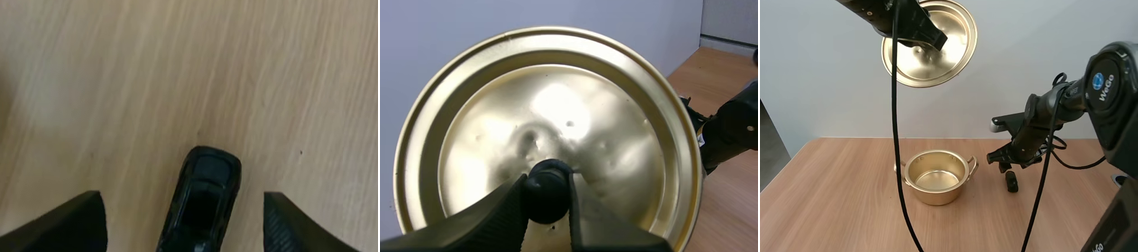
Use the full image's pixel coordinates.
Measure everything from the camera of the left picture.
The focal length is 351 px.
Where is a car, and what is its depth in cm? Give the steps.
Pixel: (197, 221)
Opposite edges: (168, 213), (224, 231)
Apparent size = sqrt((224 - 168)^2 + (231 - 213)^2) = 59 px
Physical size ≈ 2.7 cm
Distance = focal length * physical size / apparent size = 351 * 2.7 / 59 = 16.1 cm
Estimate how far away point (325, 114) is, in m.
0.183
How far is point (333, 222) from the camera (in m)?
0.176
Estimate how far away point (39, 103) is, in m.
0.176
